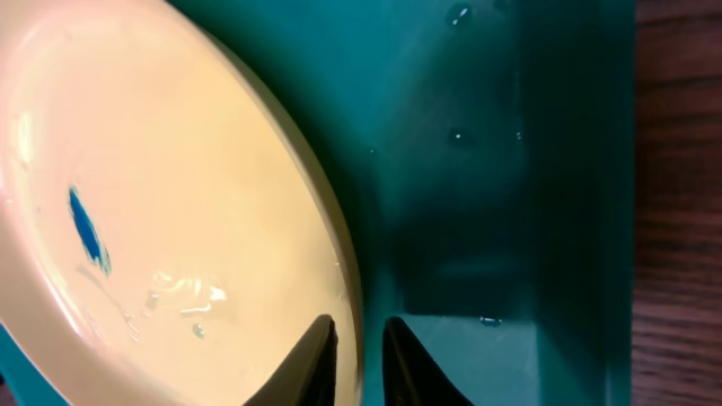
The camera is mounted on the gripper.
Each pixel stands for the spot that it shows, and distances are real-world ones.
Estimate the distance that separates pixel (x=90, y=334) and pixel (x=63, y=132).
0.10 m
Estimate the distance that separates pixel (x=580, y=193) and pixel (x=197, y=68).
0.10 m
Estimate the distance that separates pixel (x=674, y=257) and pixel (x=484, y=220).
0.04 m
